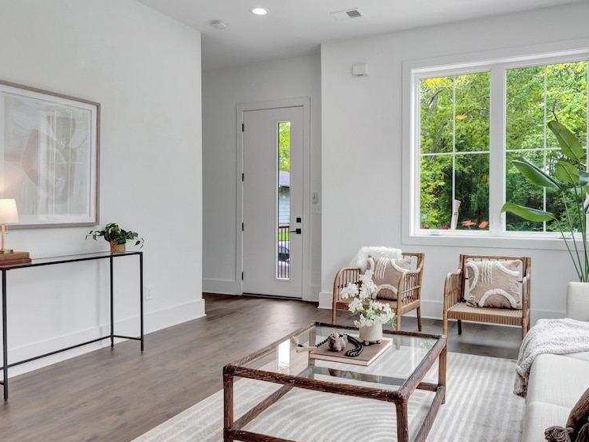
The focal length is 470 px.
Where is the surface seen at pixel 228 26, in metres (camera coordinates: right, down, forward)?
(-0.63, -1.91, 4.71)

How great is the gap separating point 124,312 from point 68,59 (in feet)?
6.71

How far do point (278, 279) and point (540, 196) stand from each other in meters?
3.17

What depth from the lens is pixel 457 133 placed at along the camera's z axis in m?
4.50

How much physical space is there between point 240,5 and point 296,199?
2.29m

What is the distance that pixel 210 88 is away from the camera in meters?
6.30

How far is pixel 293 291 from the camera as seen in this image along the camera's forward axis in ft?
19.0

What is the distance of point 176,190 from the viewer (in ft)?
15.5

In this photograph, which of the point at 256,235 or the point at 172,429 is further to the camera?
the point at 256,235

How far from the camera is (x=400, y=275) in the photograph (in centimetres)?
413

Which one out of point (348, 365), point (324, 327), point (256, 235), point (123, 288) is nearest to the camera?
point (348, 365)

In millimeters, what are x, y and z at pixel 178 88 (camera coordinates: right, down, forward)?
(-1087, -1283, 4720)

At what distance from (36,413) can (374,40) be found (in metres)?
4.17

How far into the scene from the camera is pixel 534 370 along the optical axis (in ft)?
6.73

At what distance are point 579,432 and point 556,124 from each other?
2.69 m

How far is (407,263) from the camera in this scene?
4258 mm

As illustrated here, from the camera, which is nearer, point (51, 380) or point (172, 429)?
point (172, 429)

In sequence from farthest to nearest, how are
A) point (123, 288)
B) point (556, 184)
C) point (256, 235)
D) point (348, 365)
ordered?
point (256, 235) → point (123, 288) → point (556, 184) → point (348, 365)

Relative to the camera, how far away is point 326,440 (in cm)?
230

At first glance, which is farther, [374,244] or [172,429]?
[374,244]

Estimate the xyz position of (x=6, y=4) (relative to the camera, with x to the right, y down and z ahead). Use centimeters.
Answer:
(-187, -144, 338)

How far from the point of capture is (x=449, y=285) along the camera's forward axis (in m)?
3.61

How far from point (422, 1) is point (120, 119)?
2751 mm
